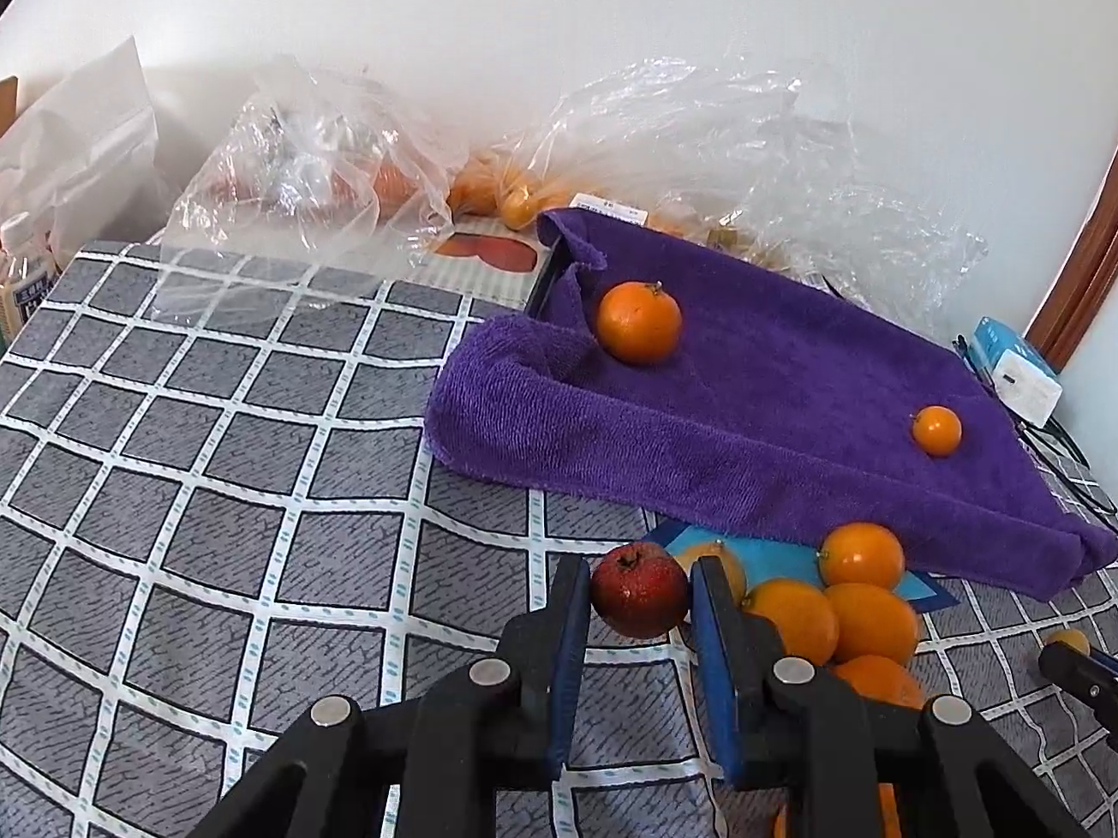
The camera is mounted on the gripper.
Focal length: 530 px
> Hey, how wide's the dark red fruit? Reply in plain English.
In reality, the dark red fruit is 2.1 cm wide.
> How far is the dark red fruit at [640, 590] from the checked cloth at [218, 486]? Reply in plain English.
The checked cloth lies at a distance from the dark red fruit of about 14.3 cm.
